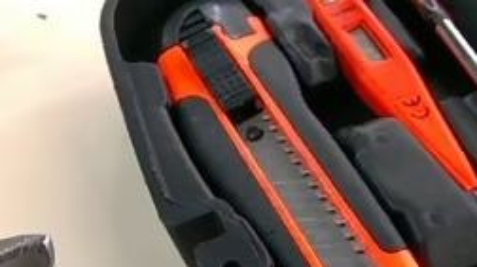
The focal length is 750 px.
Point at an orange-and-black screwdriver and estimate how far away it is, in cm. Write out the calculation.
Location: (256, 142)
Edge pixels: (266, 245), (364, 181)
Span in pixels = sqrt((364 - 266)^2 + (245 - 181)^2) = 117 px
True span: about 3.1 cm
Depth = focal length * true span / span in pixels = 750 * 3.1 / 117 = 19.9 cm
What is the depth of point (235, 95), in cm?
21.3
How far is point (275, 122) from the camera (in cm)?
20.8
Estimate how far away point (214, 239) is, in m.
0.180
